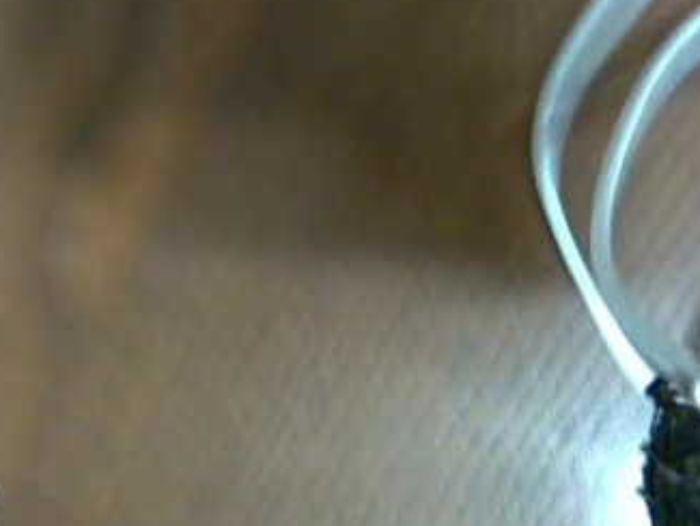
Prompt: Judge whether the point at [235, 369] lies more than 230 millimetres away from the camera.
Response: No.

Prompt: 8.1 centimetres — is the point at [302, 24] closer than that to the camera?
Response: No.

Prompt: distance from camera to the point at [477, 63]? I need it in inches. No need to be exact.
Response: 5 inches.

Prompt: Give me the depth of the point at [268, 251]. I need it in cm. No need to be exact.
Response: 14 centimetres.

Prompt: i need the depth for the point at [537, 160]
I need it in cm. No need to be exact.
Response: 13 centimetres.

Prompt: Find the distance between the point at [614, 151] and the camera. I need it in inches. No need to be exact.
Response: 5 inches.

